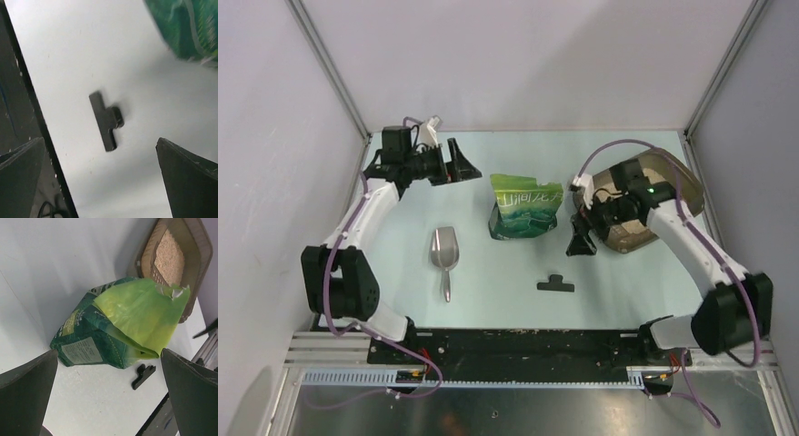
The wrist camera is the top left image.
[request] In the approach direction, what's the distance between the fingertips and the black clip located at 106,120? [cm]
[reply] Close to 11.6 cm.
